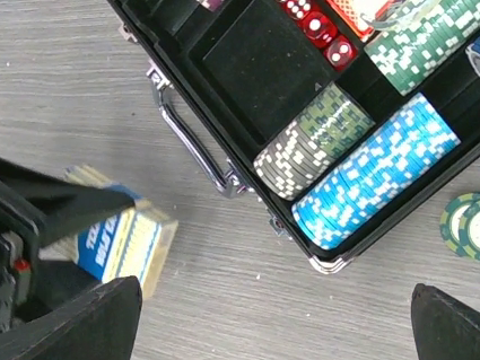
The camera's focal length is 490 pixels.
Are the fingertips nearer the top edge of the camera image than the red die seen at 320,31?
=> No.
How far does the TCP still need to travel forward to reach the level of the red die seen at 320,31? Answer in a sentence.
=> The gripper's remaining advance to be level with the red die seen at 320,31 is 0.227 m.
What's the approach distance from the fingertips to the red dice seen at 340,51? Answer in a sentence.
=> Along where the gripper points, the separation between its tips and the red dice seen at 340,51 is 0.214 m.
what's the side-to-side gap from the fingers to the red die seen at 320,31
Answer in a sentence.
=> For the fingers to line up with the red die seen at 320,31, the hand should shift 0.028 m right.
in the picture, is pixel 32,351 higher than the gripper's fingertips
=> No.
